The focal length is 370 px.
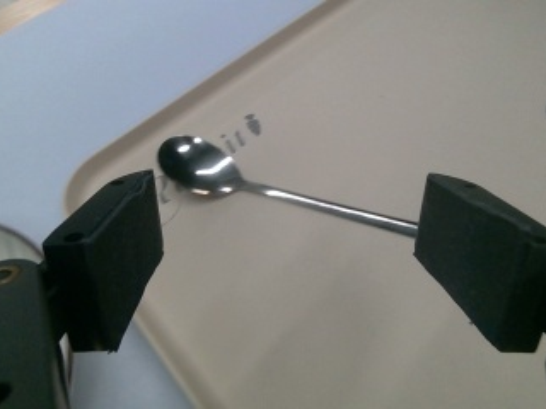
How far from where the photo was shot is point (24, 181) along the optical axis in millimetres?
243

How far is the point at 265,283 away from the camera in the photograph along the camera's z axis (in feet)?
0.617

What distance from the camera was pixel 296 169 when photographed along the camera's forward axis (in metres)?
0.222

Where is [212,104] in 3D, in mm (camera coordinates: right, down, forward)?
(-42, -70, 257)

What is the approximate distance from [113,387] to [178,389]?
0.104 feet

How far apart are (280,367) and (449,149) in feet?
0.505

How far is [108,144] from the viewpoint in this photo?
0.234 m

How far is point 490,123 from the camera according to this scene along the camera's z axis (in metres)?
0.225

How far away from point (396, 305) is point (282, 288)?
0.055 meters

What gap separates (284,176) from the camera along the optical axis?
0.220 m

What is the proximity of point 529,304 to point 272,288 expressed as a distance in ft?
0.407

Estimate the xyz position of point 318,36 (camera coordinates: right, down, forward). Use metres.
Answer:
(0.035, -0.129, 0.285)

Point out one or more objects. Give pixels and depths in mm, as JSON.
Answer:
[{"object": "spoon", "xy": [244, 183], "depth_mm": 220}]

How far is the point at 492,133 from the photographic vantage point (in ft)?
0.723

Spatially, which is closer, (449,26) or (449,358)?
(449,358)

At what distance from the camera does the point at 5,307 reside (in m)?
0.061

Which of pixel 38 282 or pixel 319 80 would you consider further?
pixel 319 80

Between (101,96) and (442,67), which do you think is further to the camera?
(101,96)
